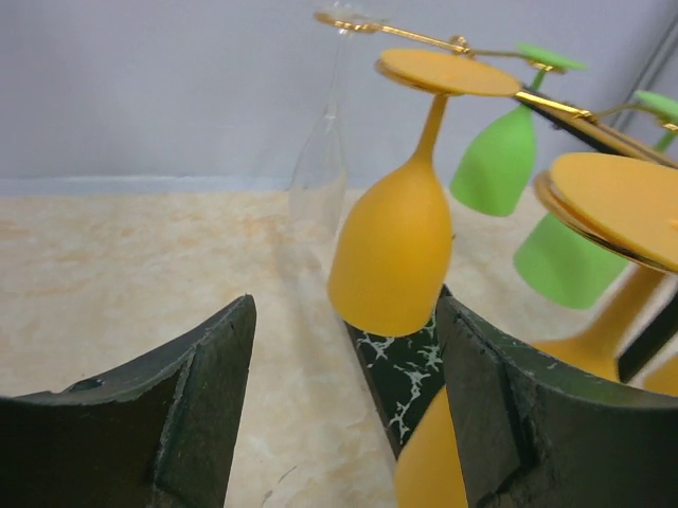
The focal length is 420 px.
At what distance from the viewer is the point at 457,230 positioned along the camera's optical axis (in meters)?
0.656

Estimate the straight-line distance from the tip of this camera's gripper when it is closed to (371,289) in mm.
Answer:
115

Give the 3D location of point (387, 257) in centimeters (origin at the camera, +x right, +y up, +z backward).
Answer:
(2.6, -0.2, -25.1)

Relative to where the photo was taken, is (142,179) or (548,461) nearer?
(548,461)

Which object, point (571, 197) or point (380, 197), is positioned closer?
point (571, 197)

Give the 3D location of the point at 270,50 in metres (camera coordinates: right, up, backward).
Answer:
(-0.099, 0.275, -0.553)

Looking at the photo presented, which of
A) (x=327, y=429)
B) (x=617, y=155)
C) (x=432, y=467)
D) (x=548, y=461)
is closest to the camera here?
(x=548, y=461)

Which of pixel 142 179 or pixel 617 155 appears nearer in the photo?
pixel 617 155

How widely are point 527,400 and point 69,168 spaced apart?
65.3 cm

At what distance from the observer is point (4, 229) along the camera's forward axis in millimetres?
478

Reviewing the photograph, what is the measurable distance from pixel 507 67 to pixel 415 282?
58.0 centimetres

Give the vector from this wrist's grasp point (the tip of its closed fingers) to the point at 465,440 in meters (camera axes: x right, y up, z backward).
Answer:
(0.032, -0.032, 0.036)

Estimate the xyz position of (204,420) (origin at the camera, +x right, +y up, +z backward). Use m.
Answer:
(-0.033, -0.039, -0.097)

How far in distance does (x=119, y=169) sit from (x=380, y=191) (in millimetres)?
484

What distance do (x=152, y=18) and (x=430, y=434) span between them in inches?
21.41

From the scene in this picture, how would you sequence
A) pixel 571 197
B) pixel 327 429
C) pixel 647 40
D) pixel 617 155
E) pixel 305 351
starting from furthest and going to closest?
pixel 647 40 > pixel 305 351 > pixel 327 429 > pixel 617 155 > pixel 571 197

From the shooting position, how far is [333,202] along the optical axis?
42.0cm

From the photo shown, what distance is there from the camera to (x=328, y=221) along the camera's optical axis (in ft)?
1.436

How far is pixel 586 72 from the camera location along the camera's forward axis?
0.743 m

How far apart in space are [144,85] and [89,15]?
8.9cm

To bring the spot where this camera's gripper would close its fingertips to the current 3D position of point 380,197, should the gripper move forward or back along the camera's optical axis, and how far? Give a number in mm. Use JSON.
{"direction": "forward", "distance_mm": 103}

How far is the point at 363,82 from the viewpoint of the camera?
0.622 meters

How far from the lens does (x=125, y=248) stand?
1.610 ft

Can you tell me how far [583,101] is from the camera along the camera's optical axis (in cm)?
78.5

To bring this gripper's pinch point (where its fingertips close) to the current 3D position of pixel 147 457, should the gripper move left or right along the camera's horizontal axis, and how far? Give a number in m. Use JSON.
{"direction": "left", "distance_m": 0.034}

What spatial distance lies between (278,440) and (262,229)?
0.299 metres

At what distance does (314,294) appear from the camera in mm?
486
